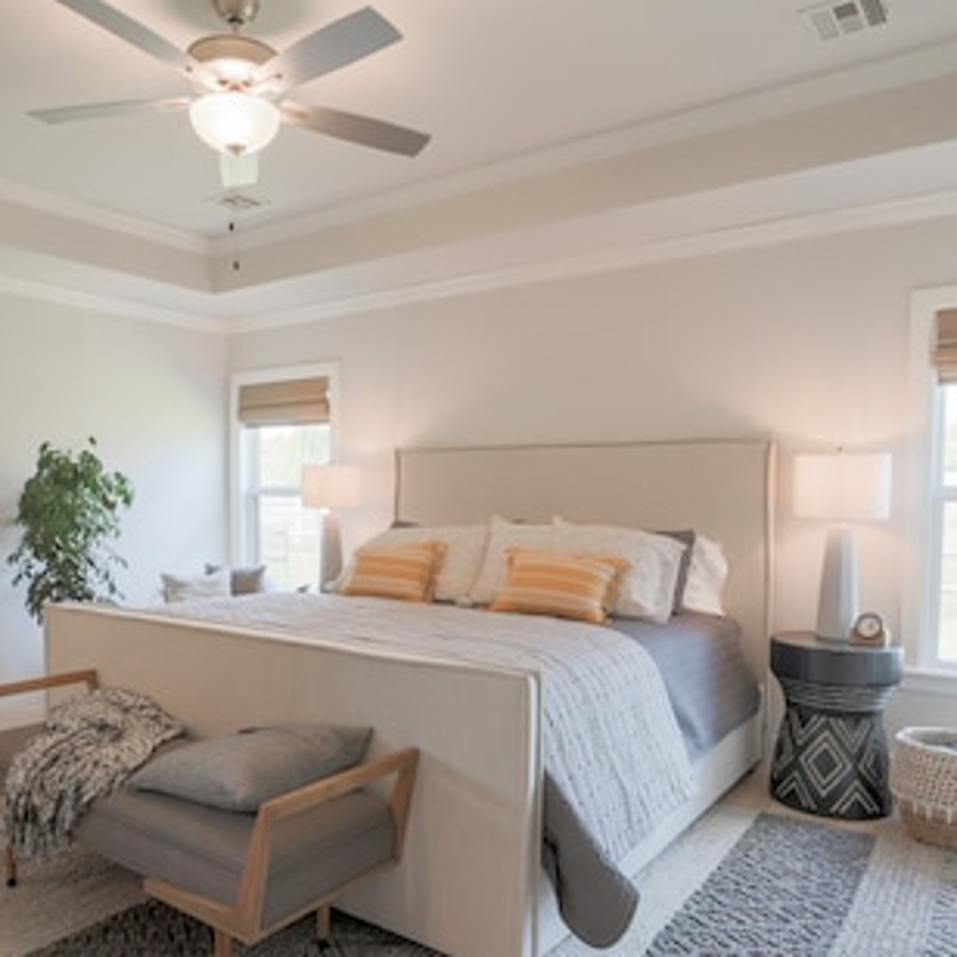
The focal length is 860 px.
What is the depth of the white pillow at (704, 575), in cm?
381.6
